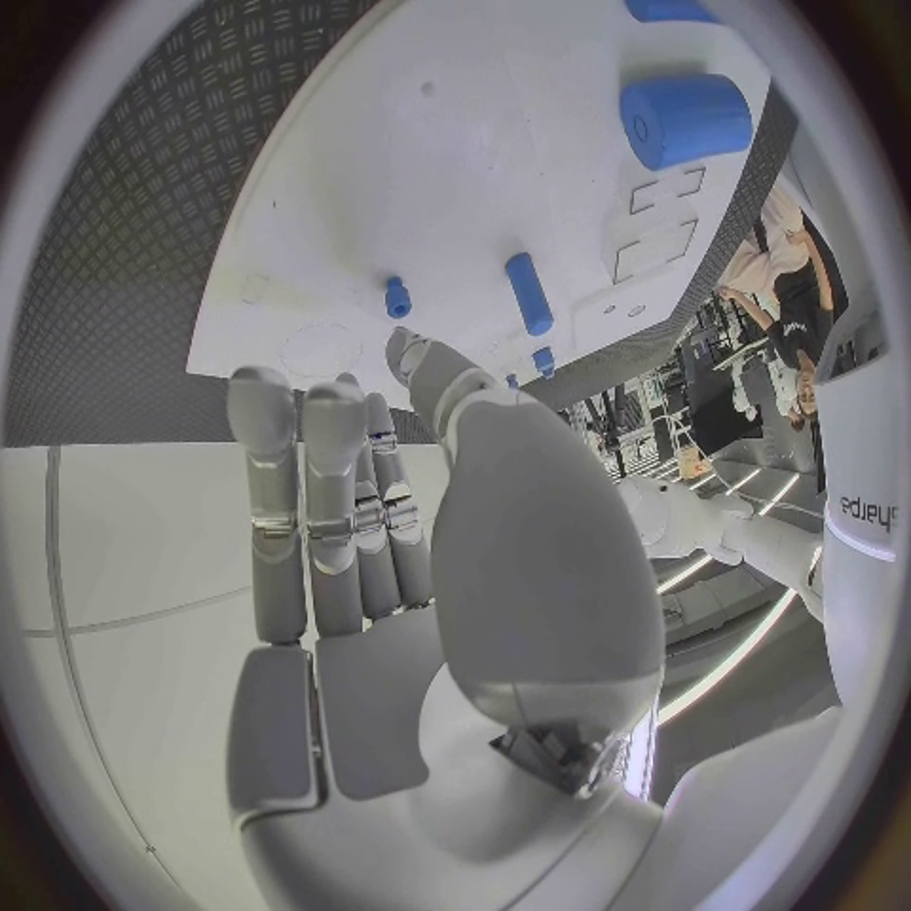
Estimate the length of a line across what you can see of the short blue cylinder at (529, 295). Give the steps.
Actual size ≈ 4.3 cm
Edge pixels: (516, 256), (543, 334)
Size in the image = √((543 - 516)² + (334 - 256)²) = 83 px
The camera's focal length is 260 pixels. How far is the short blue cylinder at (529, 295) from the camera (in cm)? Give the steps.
Depth = focal length · actual size / size in the image = 260 · 4.3 / 83 = 13.5 cm
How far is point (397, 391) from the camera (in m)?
0.285
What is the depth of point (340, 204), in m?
0.088
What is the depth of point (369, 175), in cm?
8.1
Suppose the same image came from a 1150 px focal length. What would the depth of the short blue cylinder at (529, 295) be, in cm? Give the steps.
Depth = focal length · actual size / size in the image = 1150 · 4.3 / 83 = 59.6 cm
